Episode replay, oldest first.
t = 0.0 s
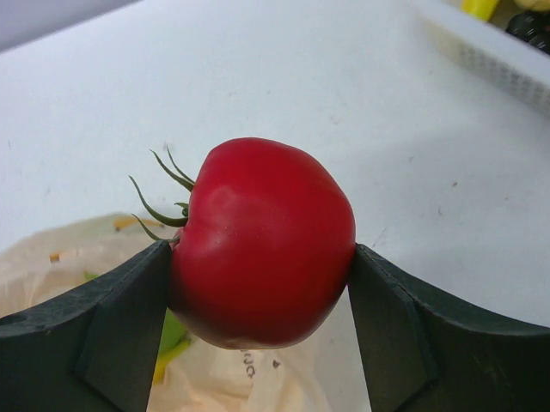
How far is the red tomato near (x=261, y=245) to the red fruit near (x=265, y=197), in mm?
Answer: 15 mm
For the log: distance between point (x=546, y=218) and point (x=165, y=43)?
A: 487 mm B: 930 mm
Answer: A: 487 mm
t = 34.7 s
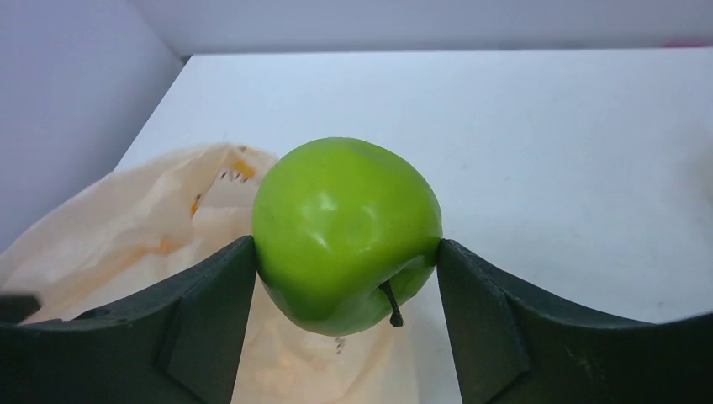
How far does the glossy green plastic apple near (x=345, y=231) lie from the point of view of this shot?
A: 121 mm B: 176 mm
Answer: A: 121 mm
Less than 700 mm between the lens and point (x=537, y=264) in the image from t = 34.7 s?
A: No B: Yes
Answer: B: Yes
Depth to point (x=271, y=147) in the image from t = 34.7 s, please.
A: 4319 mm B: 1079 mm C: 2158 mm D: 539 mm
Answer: D: 539 mm
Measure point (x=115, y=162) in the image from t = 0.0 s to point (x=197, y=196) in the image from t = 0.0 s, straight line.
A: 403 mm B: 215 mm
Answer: A: 403 mm
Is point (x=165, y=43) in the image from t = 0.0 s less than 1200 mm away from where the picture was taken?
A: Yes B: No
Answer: A: Yes
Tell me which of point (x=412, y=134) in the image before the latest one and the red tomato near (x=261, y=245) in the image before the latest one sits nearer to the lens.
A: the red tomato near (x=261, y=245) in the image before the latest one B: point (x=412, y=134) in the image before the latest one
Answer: A: the red tomato near (x=261, y=245) in the image before the latest one
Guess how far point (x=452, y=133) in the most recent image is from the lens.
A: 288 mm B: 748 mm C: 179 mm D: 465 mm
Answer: D: 465 mm
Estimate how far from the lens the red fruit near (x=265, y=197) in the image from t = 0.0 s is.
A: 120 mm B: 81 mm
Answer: A: 120 mm
